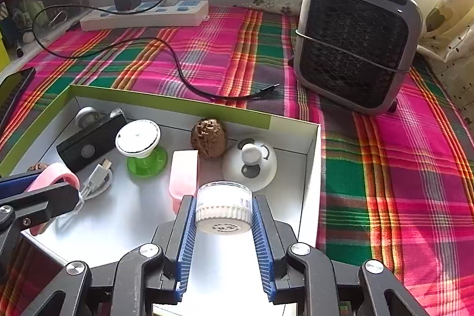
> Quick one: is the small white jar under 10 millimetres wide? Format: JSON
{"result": false}
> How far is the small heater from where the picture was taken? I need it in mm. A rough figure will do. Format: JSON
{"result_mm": 184}
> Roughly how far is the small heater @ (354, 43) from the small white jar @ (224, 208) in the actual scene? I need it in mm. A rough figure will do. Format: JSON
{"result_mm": 184}
